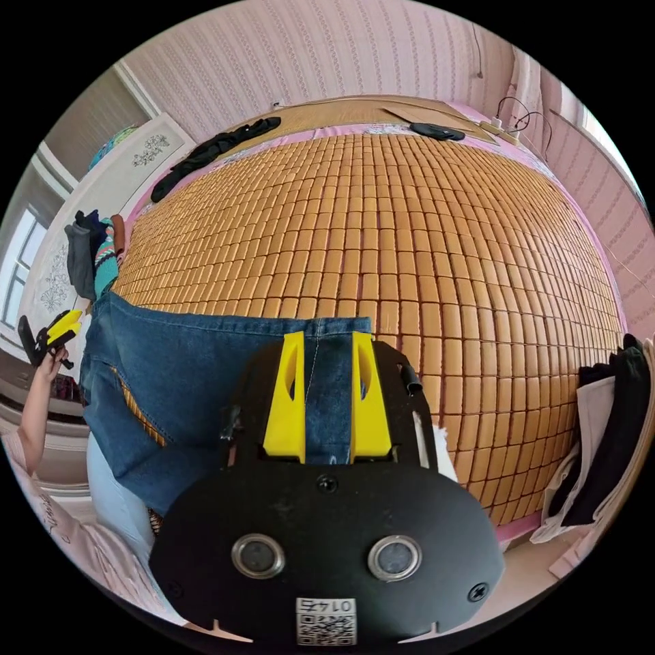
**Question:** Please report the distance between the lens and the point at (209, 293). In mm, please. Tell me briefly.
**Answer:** Maybe 272 millimeters.

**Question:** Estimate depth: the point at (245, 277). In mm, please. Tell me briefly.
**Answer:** Estimated at 262 millimeters.

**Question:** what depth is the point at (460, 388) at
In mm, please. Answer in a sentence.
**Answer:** The depth is 163 millimeters.

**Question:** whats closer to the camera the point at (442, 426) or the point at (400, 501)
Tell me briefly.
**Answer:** the point at (400, 501)

